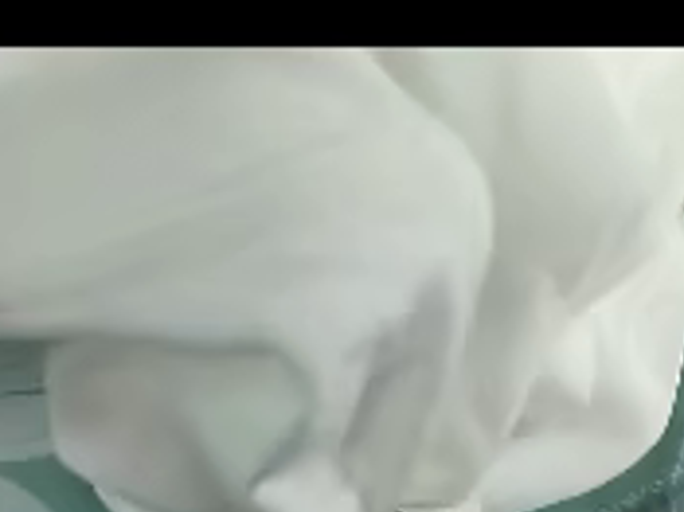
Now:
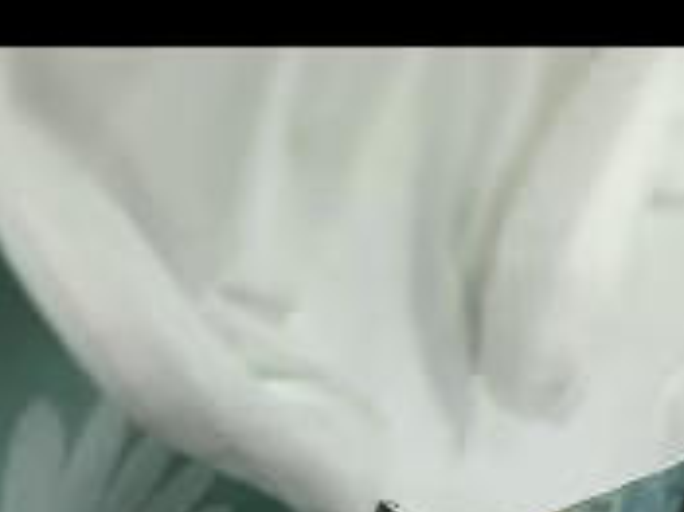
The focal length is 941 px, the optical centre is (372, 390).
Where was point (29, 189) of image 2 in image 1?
out of view
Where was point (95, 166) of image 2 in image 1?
out of view
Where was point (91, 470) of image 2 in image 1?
out of view
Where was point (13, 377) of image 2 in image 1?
out of view
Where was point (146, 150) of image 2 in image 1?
out of view
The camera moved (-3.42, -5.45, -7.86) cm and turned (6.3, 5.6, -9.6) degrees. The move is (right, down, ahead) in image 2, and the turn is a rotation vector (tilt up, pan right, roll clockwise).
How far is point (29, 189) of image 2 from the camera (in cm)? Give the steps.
Same point in image 1: out of view, so can't triangulate
Estimated depth ~ 17.6 cm
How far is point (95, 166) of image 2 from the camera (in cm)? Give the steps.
Same point in image 1: out of view, so can't triangulate
Estimated depth ~ 18.5 cm
